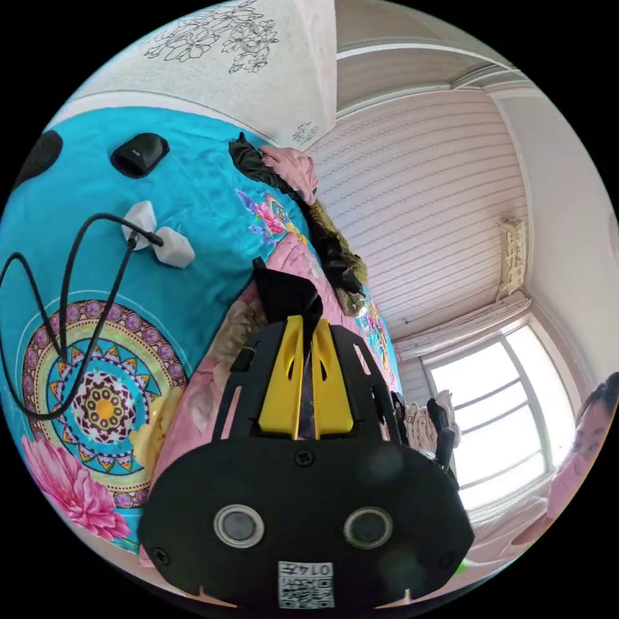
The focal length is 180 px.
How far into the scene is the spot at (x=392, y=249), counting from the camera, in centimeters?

Depth: 201.6 cm.

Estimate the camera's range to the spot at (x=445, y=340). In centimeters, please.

Its depth is about 238.3 cm.

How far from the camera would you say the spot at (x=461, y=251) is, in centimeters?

179.8 cm, roughly.

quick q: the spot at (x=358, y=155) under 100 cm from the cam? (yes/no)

no

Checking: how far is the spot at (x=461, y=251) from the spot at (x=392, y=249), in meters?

Roughly 0.971 m.

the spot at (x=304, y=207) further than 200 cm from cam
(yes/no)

no

